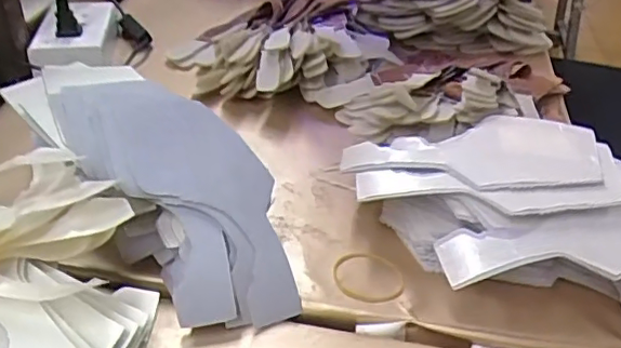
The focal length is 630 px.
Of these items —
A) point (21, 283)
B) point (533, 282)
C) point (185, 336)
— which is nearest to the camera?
point (21, 283)

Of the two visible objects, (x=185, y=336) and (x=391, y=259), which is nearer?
(x=185, y=336)

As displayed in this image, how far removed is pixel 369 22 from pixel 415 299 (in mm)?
391

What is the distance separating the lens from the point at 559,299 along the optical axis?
0.42m

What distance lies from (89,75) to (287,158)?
0.565 feet

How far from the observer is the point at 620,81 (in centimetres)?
116.4

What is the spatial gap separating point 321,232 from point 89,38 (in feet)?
1.12

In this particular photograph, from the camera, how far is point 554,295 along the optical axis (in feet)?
1.38

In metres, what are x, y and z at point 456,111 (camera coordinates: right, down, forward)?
(0.117, -0.050, 0.505)

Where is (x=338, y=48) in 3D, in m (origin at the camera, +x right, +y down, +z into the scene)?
(0.026, -0.120, 0.597)

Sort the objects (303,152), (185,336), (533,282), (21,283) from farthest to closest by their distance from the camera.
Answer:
(303,152), (533,282), (185,336), (21,283)

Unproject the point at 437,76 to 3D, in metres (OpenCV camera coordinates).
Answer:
(0.107, -0.083, 0.530)

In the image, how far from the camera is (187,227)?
1.319 ft

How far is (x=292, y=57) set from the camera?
583mm

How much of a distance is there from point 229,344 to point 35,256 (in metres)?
0.12

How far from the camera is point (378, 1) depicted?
27.66 inches

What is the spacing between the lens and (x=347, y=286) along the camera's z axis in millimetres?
416

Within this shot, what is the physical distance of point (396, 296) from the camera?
0.41 meters

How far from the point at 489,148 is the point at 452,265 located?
3.82 inches

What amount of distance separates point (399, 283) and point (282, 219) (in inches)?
4.00

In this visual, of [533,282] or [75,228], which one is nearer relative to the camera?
[75,228]

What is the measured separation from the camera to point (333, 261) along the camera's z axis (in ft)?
1.44

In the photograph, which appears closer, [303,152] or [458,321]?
[458,321]
